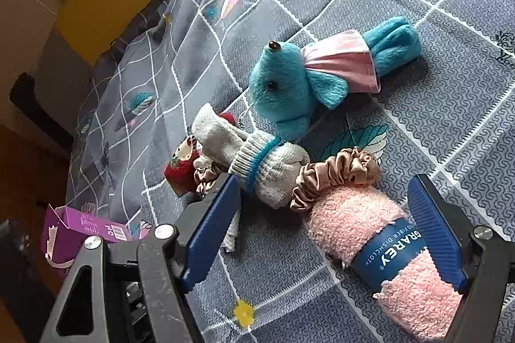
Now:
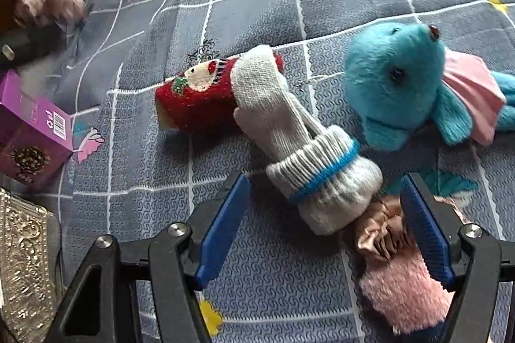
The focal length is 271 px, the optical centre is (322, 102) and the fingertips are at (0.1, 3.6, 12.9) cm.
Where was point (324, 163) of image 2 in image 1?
[255, 152]
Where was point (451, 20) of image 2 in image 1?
[331, 14]
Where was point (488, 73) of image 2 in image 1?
[357, 37]
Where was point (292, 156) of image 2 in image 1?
[235, 157]
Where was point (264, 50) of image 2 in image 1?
[207, 107]
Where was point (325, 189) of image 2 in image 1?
[263, 169]
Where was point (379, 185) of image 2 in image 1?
[301, 154]
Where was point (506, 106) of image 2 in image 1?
[379, 52]
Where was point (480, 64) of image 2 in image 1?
[349, 36]
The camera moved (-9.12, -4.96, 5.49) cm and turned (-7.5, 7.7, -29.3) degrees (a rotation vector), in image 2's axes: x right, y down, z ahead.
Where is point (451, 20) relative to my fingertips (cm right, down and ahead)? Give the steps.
In image 1: (331, 14)
Lens distortion: too large to triangulate
Estimated depth ≈ 22.5 cm
Right of the camera ≈ 12.2 cm
Down from the camera ≈ -7.7 cm
Offset = (right, down, depth) − fingertips = (12.2, -7.7, 22.5) − (0.1, 3.6, 12.9) = (12.1, -11.3, 9.6) cm
Between the fingers? no
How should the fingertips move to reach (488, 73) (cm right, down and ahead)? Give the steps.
In image 1: (357, 37)
Lens distortion: too large to triangulate
Estimated depth ≈ 17.0 cm
Right of the camera ≈ 12.1 cm
Down from the camera ≈ -2.2 cm
Offset = (right, down, depth) − fingertips = (12.1, -2.2, 17.0) − (0.1, 3.6, 12.9) = (12.0, -5.8, 4.1) cm
Between the fingers? no
